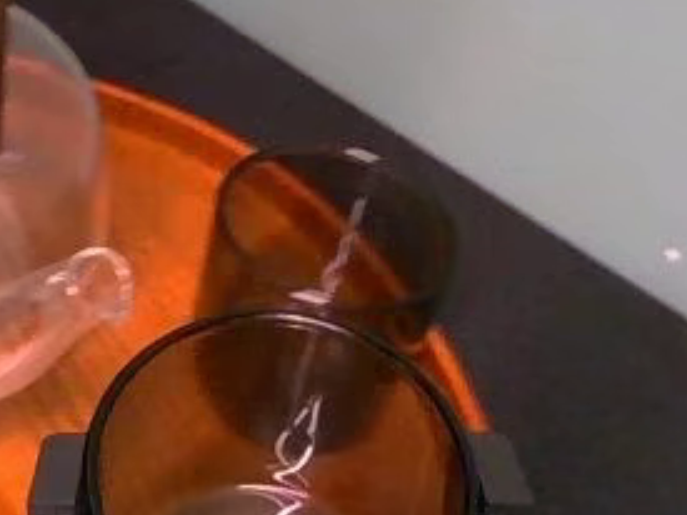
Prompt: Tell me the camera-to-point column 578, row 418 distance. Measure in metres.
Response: 0.325

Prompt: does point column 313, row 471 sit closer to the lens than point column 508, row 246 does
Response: yes

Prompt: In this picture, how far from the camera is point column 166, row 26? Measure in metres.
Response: 0.451

